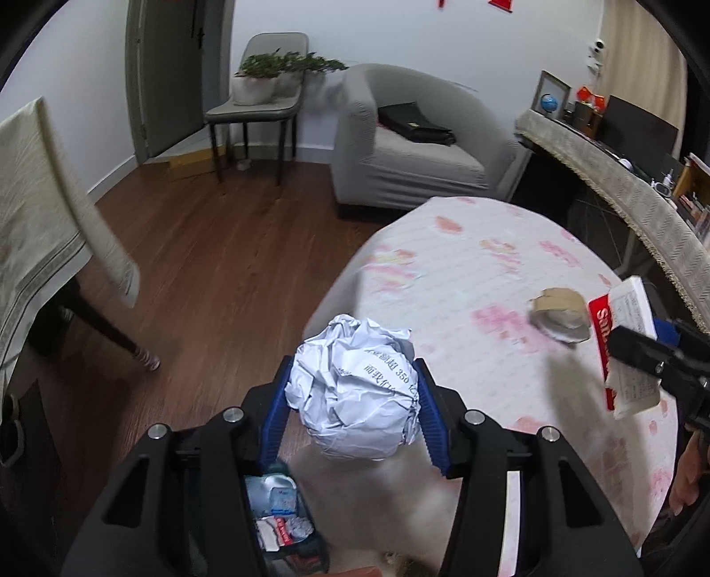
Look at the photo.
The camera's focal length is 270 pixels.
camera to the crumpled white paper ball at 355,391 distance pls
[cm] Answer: That's 9.1 centimeters.
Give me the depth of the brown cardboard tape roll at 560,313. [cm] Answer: The camera is 17.5 centimeters from the brown cardboard tape roll at 560,313.
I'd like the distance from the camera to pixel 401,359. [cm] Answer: About 10.0 centimeters from the camera.
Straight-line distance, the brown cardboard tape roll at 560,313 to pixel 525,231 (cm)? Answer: Roughly 17.1 centimeters.
